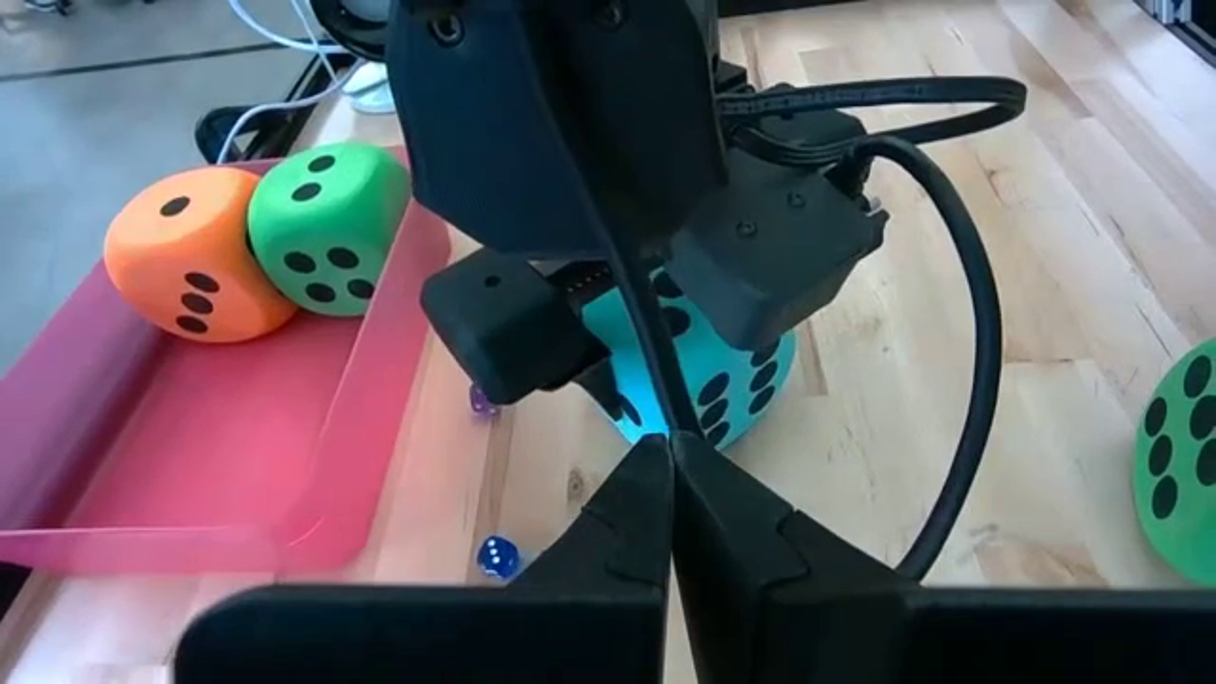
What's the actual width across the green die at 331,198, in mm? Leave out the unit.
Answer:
80
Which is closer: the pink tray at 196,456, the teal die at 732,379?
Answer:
teal die
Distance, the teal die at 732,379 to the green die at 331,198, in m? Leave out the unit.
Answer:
0.242
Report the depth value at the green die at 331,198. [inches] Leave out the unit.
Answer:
13.3
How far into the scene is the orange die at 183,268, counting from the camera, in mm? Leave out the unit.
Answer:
337
